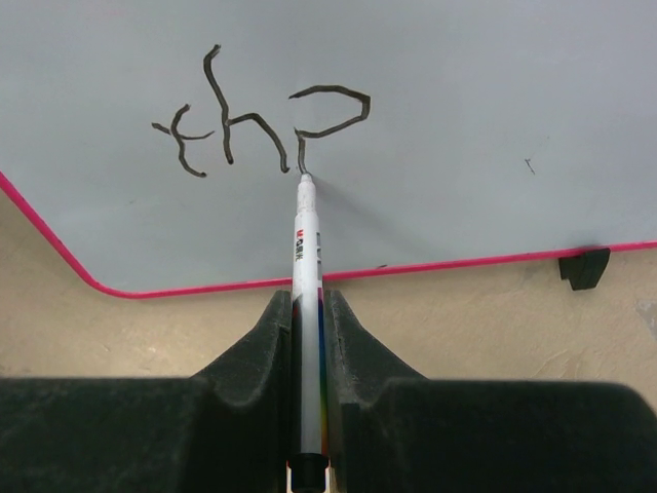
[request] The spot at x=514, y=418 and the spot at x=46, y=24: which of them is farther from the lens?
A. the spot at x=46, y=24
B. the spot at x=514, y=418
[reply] A. the spot at x=46, y=24
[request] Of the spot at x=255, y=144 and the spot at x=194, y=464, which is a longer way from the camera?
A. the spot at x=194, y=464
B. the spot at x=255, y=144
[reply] B. the spot at x=255, y=144
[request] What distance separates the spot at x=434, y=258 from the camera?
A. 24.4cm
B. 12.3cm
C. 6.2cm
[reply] A. 24.4cm
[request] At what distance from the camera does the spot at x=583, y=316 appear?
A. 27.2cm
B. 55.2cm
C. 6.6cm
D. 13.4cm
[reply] A. 27.2cm
